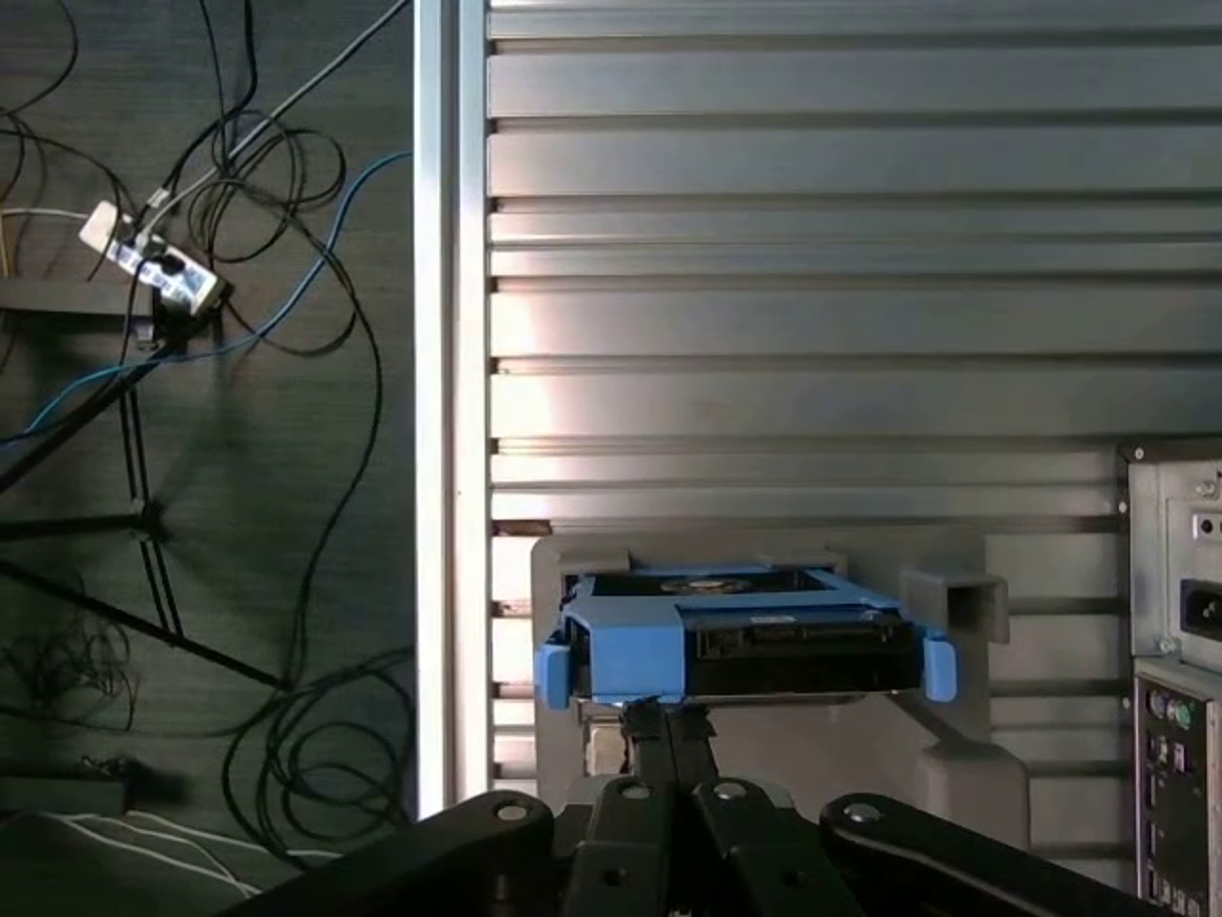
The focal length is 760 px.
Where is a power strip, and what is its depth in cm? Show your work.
Pixel: (184, 281)
Edges: (89, 217), (214, 302)
Size in the image = √((214 − 89)² + (302 − 217)²) = 151 px
Real size ≈ 23.8 cm
Distance from the camera = focal length × real size ÷ size in the image = 760 × 23.8 ÷ 151 = 119.8 cm
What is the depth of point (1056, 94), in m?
0.367
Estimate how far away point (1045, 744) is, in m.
0.364
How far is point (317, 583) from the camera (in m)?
1.215
